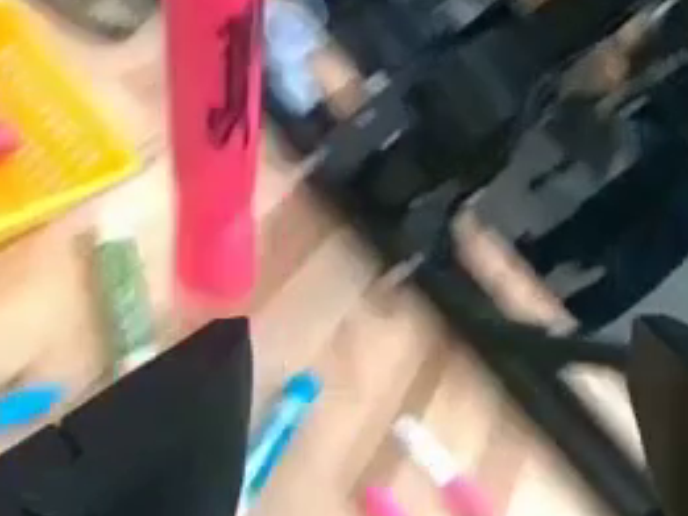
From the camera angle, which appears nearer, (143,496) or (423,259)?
(143,496)

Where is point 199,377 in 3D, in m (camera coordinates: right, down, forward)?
(-0.014, 0.012, 0.087)

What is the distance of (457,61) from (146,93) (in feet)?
0.703

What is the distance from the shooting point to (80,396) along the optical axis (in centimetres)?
40.6

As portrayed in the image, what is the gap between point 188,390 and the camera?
0.083 metres

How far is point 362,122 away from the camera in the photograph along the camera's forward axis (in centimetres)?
70.4

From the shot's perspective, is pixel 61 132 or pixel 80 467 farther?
pixel 61 132

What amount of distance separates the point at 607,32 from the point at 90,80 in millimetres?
336

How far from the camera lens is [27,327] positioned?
40.6 centimetres

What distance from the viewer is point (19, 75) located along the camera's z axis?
44.1cm

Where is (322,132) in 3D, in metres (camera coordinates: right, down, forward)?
(-0.016, -0.099, 0.667)

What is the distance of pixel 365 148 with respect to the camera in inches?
26.87

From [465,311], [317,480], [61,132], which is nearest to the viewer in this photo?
[61,132]

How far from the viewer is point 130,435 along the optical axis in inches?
2.90

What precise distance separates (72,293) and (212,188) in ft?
1.031

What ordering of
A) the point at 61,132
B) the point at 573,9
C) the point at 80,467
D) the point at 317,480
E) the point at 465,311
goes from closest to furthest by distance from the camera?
the point at 80,467 < the point at 61,132 < the point at 317,480 < the point at 573,9 < the point at 465,311

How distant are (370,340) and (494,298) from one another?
6.28 inches

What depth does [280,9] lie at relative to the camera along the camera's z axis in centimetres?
69.1

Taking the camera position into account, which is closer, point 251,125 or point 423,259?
point 251,125

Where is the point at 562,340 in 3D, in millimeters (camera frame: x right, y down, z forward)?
(168, 63, 653)

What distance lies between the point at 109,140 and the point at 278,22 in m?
0.295

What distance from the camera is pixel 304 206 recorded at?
625mm

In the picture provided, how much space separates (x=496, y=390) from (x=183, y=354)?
1.973ft
